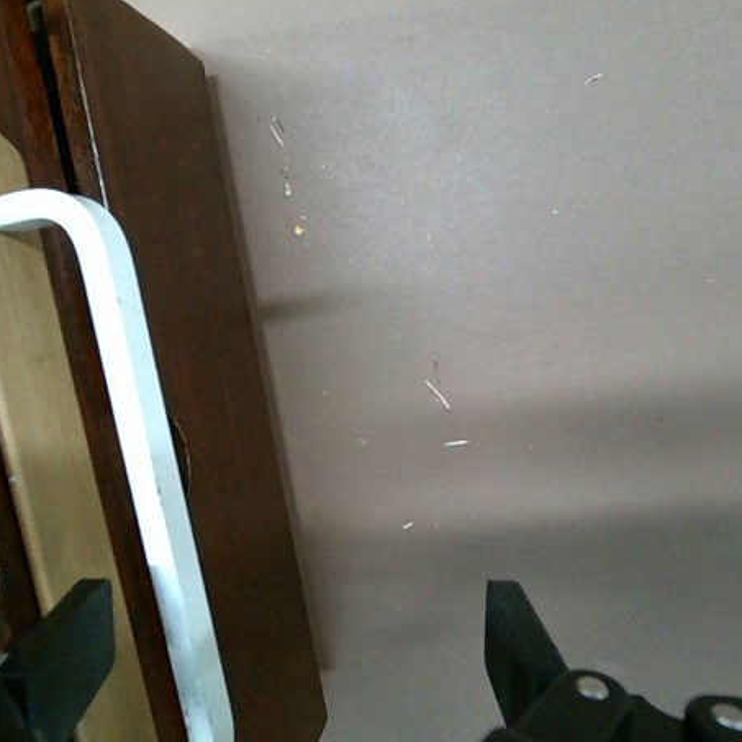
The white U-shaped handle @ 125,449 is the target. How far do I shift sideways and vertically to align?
4.2cm to the left and 4.0cm up should do it.

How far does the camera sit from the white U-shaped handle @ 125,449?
The white U-shaped handle @ 125,449 sits about 15.4cm away.

